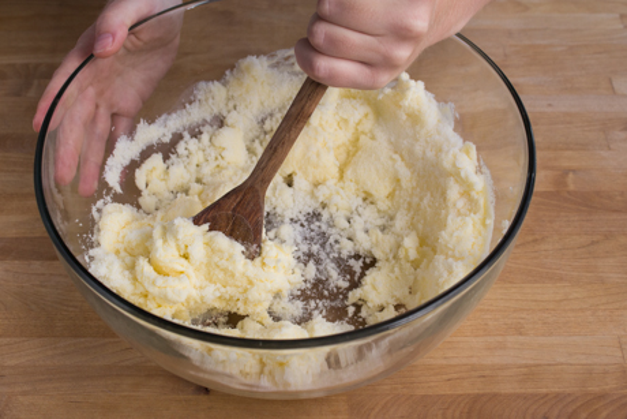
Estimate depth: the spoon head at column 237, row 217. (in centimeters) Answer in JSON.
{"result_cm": 44.3}

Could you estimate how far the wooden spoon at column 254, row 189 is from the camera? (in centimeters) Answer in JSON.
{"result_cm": 44.8}

